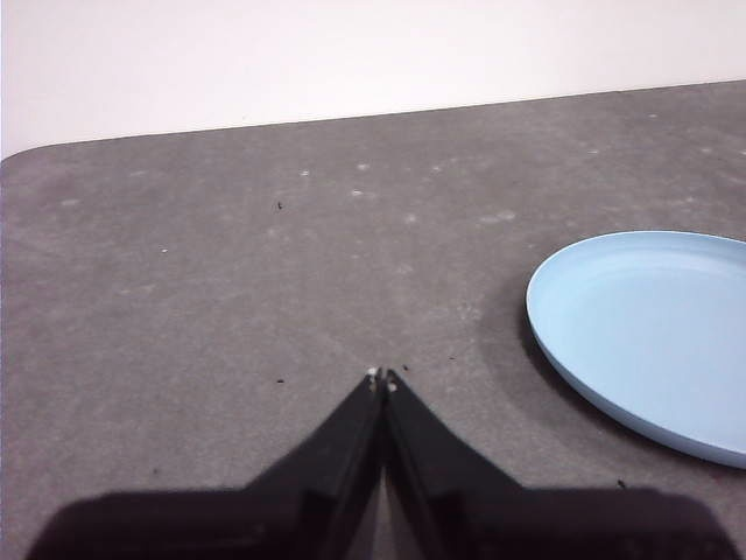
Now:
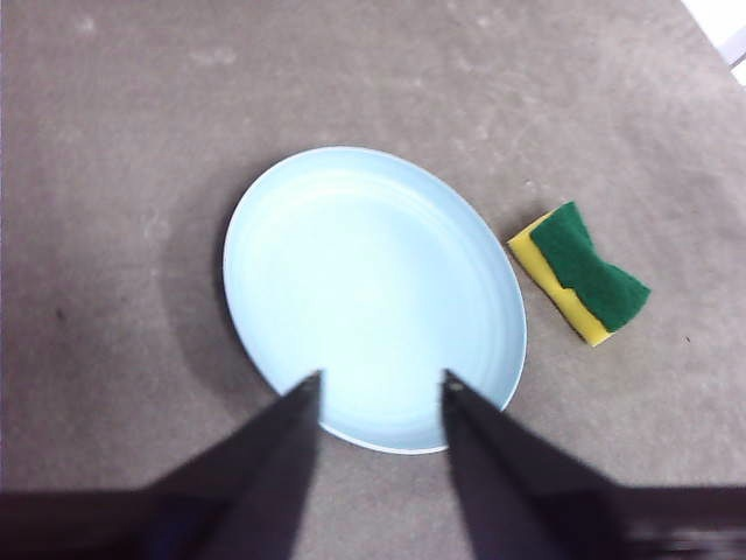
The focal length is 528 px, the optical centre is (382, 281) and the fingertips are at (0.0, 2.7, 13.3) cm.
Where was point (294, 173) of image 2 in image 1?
[581, 257]
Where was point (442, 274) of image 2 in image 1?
out of view
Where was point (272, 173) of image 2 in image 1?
[560, 255]
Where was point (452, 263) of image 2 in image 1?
out of view
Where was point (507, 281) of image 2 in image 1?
out of view
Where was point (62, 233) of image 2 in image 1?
[403, 321]
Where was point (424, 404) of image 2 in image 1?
out of view
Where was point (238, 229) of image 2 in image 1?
[536, 296]
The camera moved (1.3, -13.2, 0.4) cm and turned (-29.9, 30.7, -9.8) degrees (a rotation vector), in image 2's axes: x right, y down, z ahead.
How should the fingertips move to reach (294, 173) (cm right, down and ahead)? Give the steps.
In image 1: (581, 257)
Lens distortion: small
Without the rotation = (581, 257) rotated by (29.9, -30.7, 9.8) degrees = (319, -35)
Disparity in y = -35 − 173 = -208 px
Pixels from centre = -35 − 281 = -316 px
Depth = (focal length × move down − pixels from centre × move ahead) ÷ disparity = (528 × (-13.2) − (-316) × 0.4) ÷ (-208) = (-6969.6 − (-126.4)) ÷ (-208) = -6843.2 ÷ (-208) = 32.9 cm
Right of the camera = (x − centre x) × depth ÷ focal length = (294 − 382) × 32.9 ÷ 528 = -5.5 cm
Down from the camera = (y − centre y) × depth ÷ focal length = (173 − 281) × 32.9 ÷ 528 = -6.7 cm
Offset = (right, down, depth) − fingertips = (-5.5, -6.7, 32.9) − (0.0, 2.7, 13.3) = (-5.5, -9.4, 19.6) cm
Between the fingers? no
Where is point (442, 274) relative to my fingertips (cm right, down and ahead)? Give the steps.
In image 1: out of view, so can't triangulate
Depth by eye ≈ 36.9 cm
Right of the camera = (x − centre x) × depth ÷ focal length = (442 − 382) × 36.9 ÷ 528 = 4.2 cm
Down from the camera = (y − centre y) × depth ÷ focal length = (274 − 281) × 36.9 ÷ 528 = -0.5 cm
Offset = (right, down, depth) − fingertips = (4.2, -0.5, 36.9) − (0.0, 2.7, 13.3) = (4.2, -3.2, 23.6) cm
Between the fingers? no
